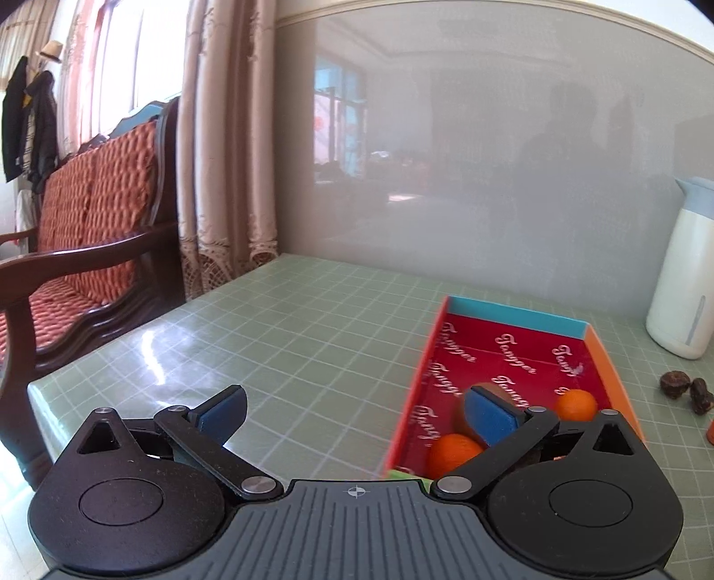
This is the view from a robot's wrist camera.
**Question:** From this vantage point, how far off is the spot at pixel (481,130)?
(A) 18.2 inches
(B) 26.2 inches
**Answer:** (A) 18.2 inches

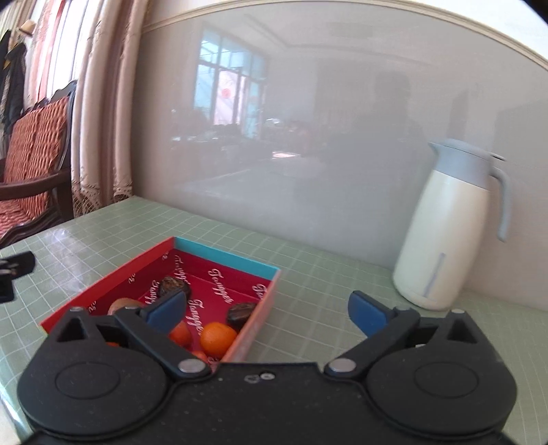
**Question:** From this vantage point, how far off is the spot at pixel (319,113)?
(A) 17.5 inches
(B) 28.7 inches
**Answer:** (A) 17.5 inches

